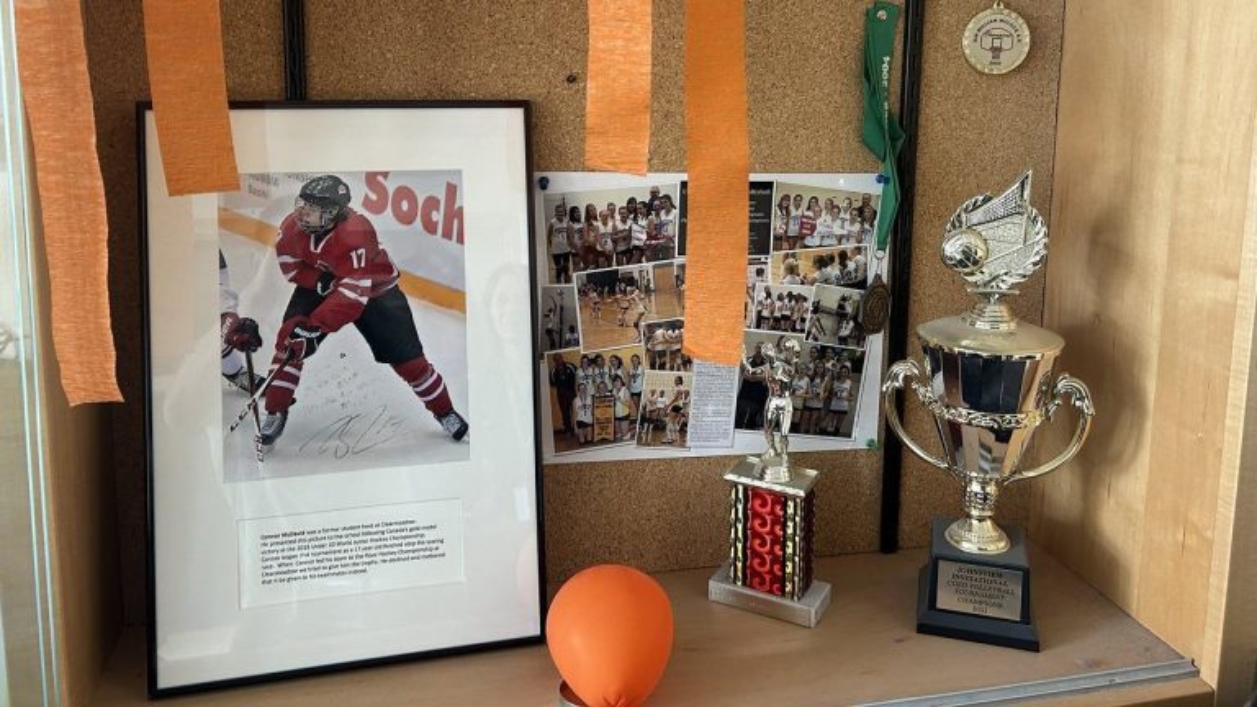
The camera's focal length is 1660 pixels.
Between the trophy lid ornament at (994, 274) and the white photo mat at (347, 496), how far is it?
Answer: 0.57 metres
what depth is the framed photograph at
Answer: 1.37 metres
For this image, determine the depth of the trophy lid ornament.
Answer: 1.40 metres
Not the pixel distance, the real one: how far is the framed photograph at (344, 391) from the spot at (1180, 426)?
Answer: 0.70 metres
Depth of the white photo mat at (347, 496) from the viewer?
Answer: 1.36 metres
The spot at (714, 421) — depth?
Answer: 1.52 metres
Quick sanity check: the spot at (580, 244) more than 3 metres out from the camera?
Answer: No
How far from the camera would you say the spot at (1180, 426) is?
Answer: 1.39 metres
